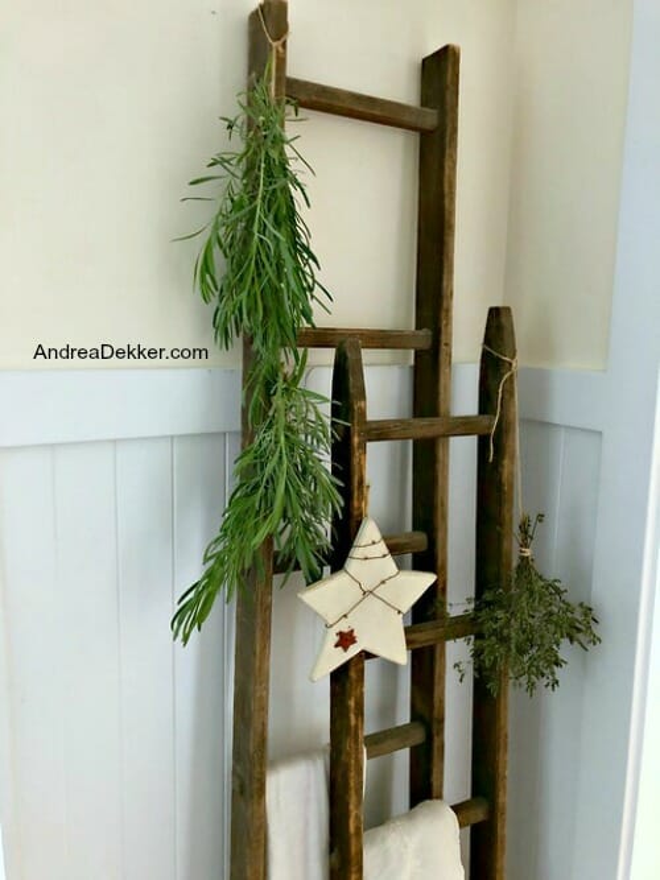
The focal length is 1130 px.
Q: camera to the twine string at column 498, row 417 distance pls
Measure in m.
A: about 1.441 m
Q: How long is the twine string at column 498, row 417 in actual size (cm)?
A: about 26.0 cm
